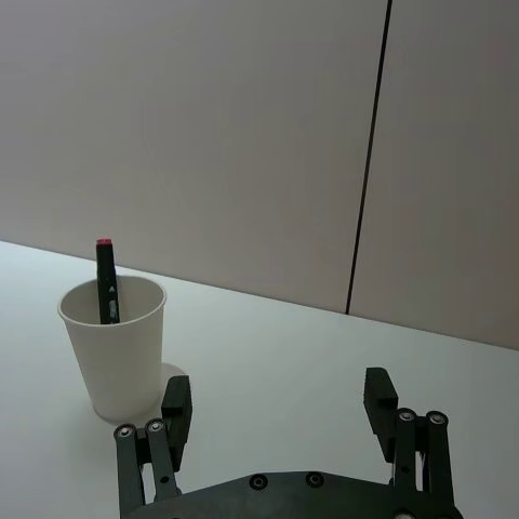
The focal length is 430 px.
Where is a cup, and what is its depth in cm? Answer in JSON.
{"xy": [119, 356], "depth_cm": 34.7}
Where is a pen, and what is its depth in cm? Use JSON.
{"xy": [107, 281], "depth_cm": 38.7}
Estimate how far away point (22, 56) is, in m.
0.568
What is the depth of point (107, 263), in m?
0.390
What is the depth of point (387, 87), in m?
0.445
